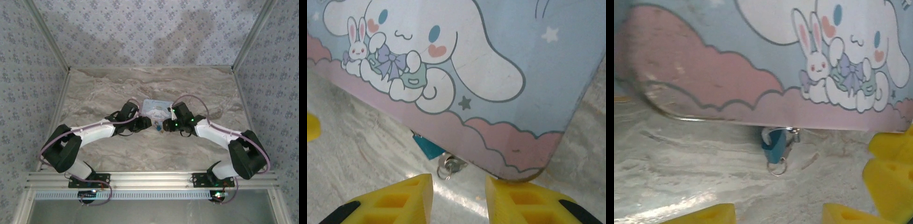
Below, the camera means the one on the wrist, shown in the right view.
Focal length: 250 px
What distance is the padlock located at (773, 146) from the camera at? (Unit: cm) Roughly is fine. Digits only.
16
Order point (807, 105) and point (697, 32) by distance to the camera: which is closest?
point (697, 32)
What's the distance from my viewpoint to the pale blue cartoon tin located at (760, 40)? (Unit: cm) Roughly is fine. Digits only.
8
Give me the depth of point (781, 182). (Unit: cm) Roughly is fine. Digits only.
20
